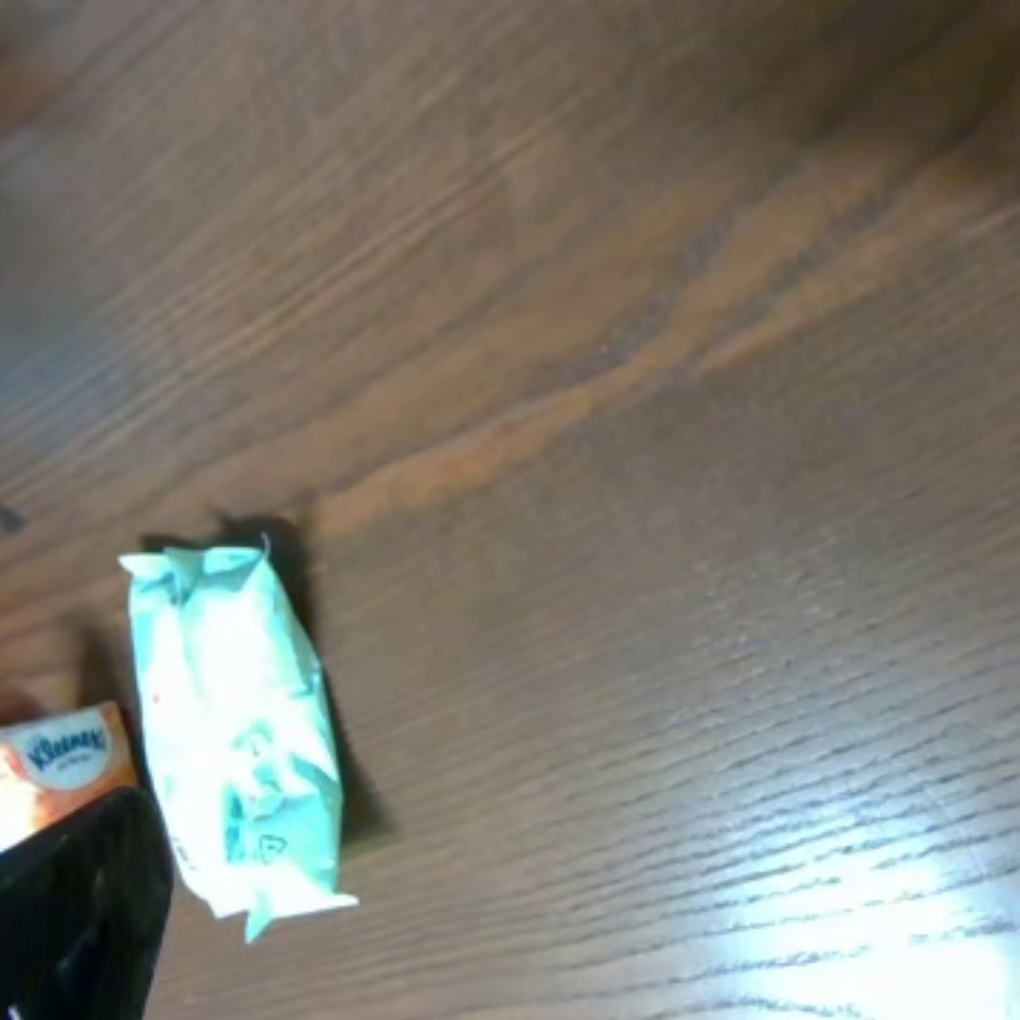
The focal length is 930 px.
Estimate the actual length of the pale green packet.
A. 200 mm
B. 124 mm
C. 518 mm
D. 322 mm
Answer: B.
Guess how far the pale green packet is from the lens.
A. 296 mm
B. 208 mm
C. 146 mm
D. 103 mm
Answer: A.
